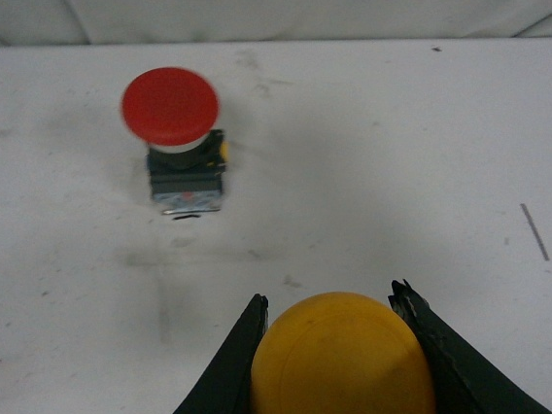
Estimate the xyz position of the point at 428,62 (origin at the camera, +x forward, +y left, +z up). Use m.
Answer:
(0.286, -0.113, 0.108)

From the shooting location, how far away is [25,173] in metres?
0.218

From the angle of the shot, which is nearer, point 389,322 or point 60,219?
point 389,322

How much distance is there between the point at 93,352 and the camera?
0.594 ft

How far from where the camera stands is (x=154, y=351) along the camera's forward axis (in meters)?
0.183

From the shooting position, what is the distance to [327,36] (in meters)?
0.281

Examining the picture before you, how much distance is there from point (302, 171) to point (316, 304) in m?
0.162

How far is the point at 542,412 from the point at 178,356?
15.6 centimetres

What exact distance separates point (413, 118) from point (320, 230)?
110 millimetres

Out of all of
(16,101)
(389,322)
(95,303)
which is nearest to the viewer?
(389,322)

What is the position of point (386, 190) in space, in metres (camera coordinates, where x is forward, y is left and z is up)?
(0.234, -0.067, 0.010)

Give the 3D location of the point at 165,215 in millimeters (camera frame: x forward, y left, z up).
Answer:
(214, 60, -5)

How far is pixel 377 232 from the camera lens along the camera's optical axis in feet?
0.726

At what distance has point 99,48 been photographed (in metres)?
0.261

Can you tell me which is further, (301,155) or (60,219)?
(301,155)

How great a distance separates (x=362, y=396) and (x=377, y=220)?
0.538 feet

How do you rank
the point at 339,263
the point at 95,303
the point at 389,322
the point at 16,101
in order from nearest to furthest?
1. the point at 389,322
2. the point at 95,303
3. the point at 339,263
4. the point at 16,101

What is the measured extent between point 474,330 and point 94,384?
191 mm

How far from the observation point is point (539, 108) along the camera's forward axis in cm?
27.8

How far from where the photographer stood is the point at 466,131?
261 millimetres

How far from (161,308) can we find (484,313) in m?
0.171

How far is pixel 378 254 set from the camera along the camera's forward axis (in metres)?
0.215
